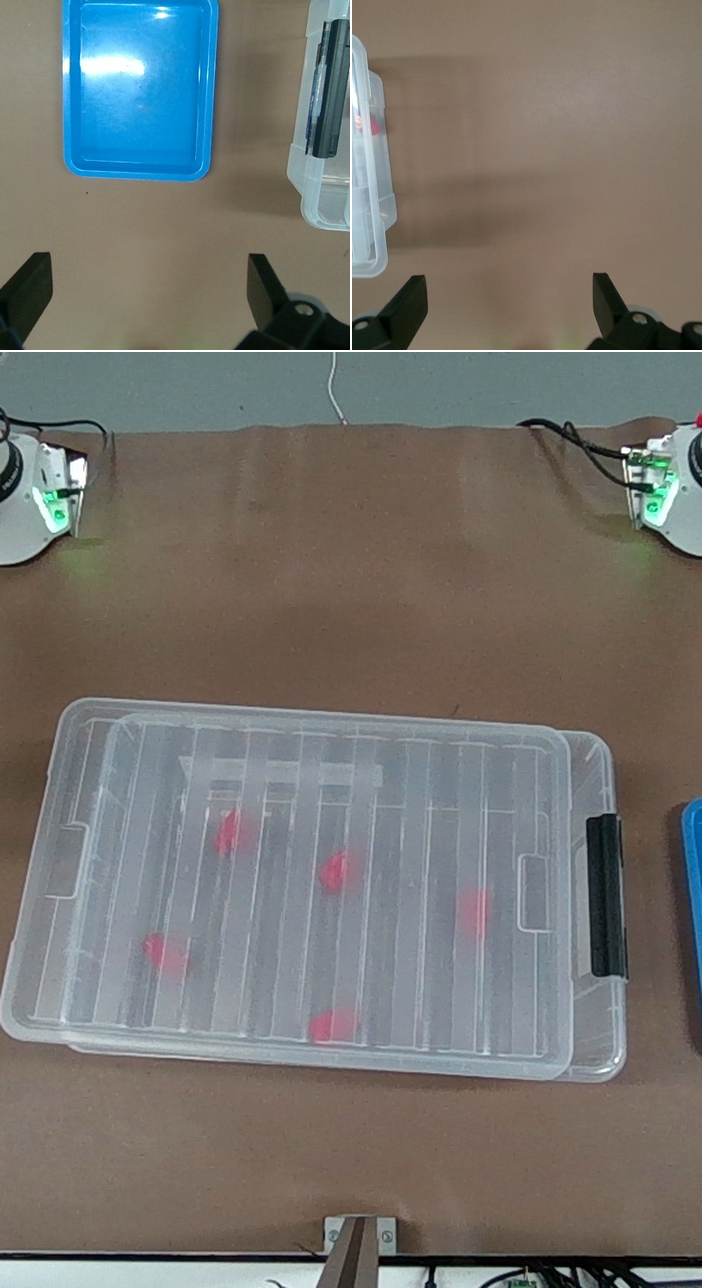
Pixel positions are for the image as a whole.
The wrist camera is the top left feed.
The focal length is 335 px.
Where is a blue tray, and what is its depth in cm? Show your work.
Position in the image: (69, 84)
Endpoints: (63, 80), (215, 85)
Apparent size = √((215 - 63)² + (85 - 80)²) = 152 px
True size ≈ 26.5 cm
Depth = focal length · true size / apparent size = 335 · 26.5 / 152 = 58.4 cm
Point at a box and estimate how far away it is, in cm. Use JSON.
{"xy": [305, 186], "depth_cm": 46.8}
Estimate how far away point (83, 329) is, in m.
0.69
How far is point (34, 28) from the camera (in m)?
0.59
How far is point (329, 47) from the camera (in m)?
0.43
